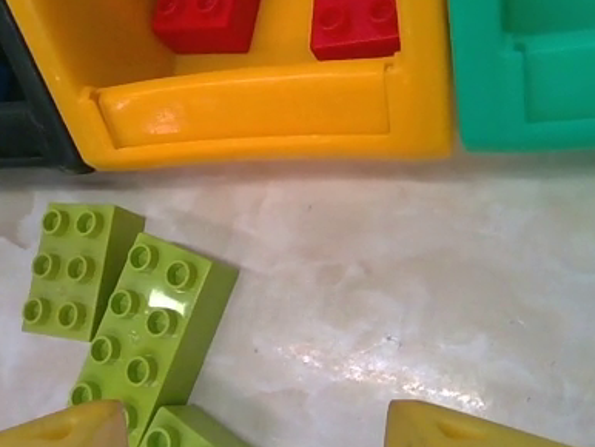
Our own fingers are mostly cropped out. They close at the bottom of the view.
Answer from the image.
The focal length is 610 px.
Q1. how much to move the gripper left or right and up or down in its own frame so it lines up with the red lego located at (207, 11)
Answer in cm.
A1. 1.6 cm left, then 4.1 cm up.

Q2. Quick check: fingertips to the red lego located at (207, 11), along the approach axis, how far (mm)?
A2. Roughly 147 mm.

